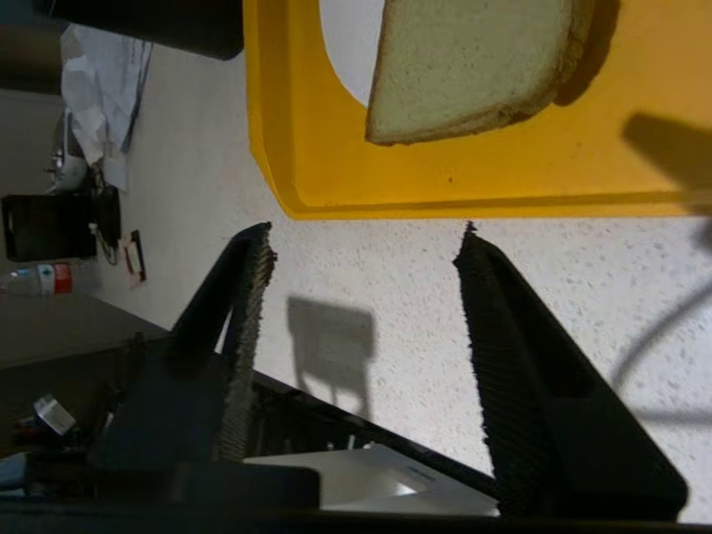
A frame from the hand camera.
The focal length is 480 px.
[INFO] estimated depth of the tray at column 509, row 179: 29 centimetres.
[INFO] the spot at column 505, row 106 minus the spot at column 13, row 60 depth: -100 centimetres.
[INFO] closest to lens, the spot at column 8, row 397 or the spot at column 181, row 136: The spot at column 181, row 136.
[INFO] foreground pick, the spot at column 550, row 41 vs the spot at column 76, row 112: The spot at column 550, row 41.
